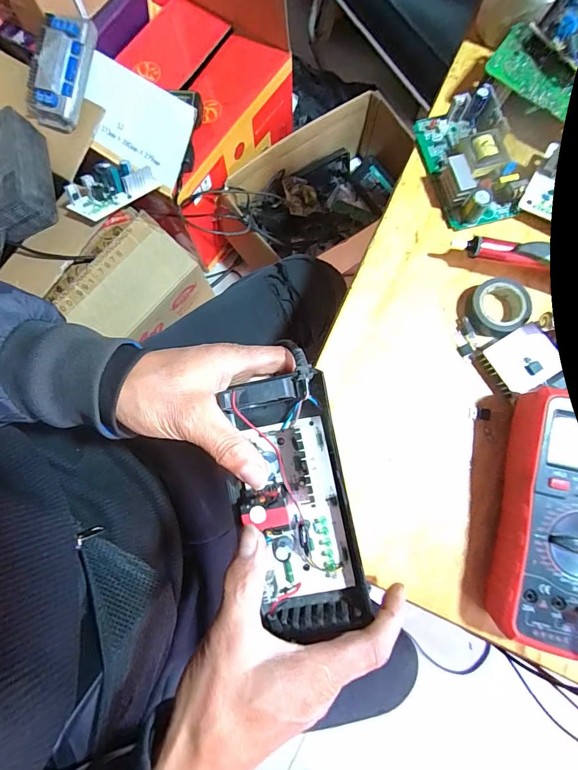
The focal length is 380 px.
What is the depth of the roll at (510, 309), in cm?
33.9
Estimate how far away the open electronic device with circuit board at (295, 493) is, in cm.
27.7
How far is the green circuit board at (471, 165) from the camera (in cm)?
36.0
